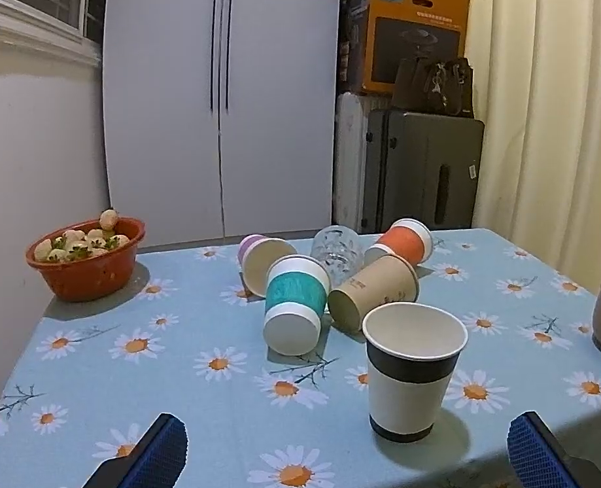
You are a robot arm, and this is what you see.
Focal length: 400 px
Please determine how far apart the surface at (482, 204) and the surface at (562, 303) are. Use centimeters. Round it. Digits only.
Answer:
100
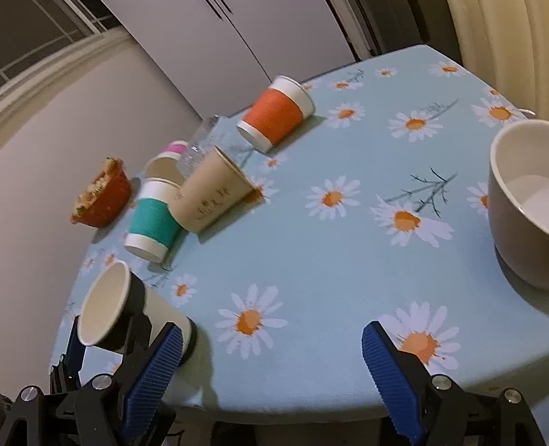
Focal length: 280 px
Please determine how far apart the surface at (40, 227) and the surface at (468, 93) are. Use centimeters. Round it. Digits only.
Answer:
105
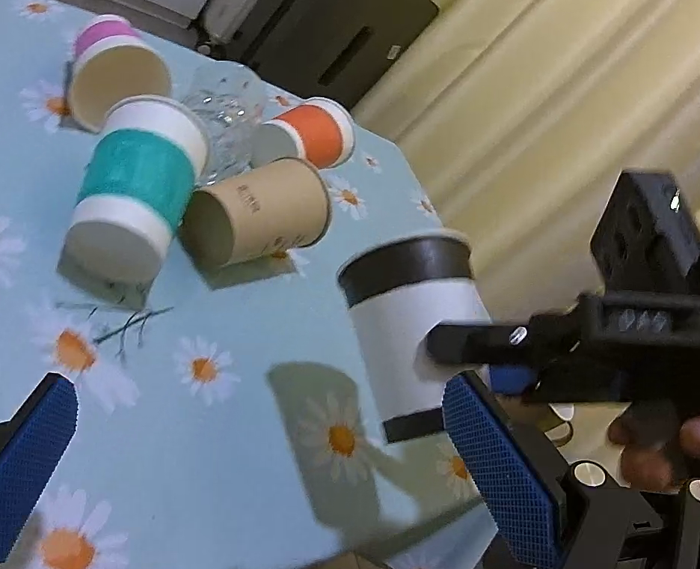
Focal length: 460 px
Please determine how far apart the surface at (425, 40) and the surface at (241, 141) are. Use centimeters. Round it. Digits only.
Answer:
112
